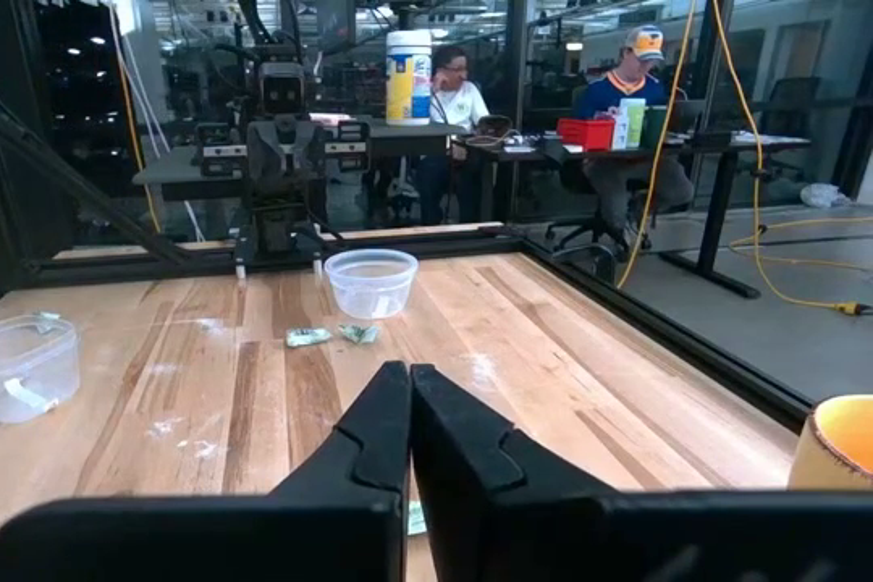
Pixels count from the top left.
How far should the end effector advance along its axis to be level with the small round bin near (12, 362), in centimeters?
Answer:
25 cm
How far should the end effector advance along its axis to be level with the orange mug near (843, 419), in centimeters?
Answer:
10 cm
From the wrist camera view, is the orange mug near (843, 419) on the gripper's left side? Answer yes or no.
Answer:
no
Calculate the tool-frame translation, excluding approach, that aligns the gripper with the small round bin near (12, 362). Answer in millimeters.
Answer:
left by 278 mm, down by 131 mm
